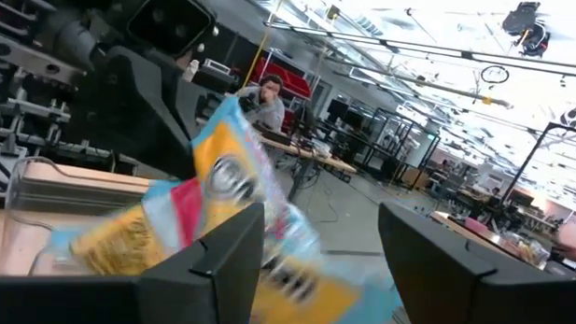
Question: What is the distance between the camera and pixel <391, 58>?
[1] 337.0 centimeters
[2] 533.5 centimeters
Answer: 2

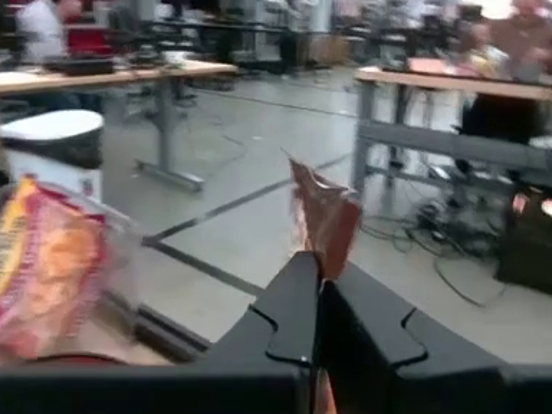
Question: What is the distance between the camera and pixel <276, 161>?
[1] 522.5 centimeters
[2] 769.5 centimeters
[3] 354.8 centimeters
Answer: 3

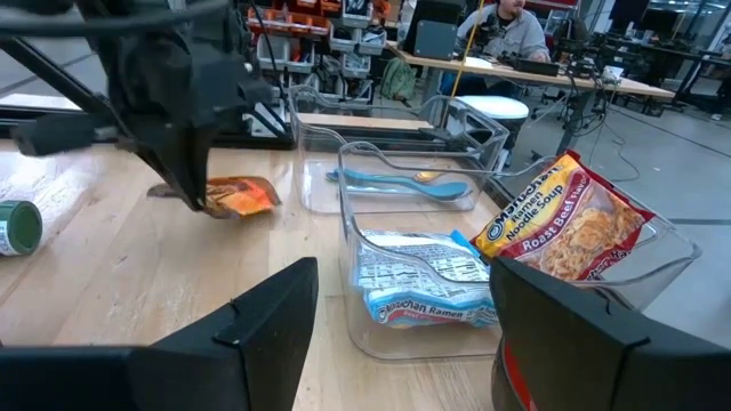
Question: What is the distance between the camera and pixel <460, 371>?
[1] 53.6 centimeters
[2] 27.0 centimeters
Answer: 2

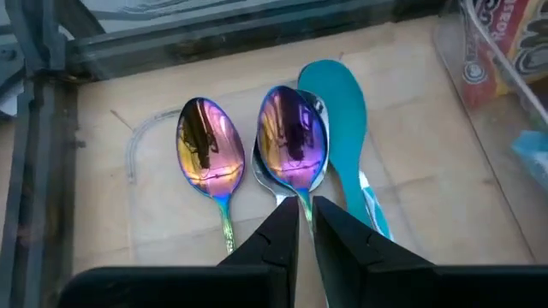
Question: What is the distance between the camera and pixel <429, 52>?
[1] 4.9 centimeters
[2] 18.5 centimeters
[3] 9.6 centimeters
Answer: 2

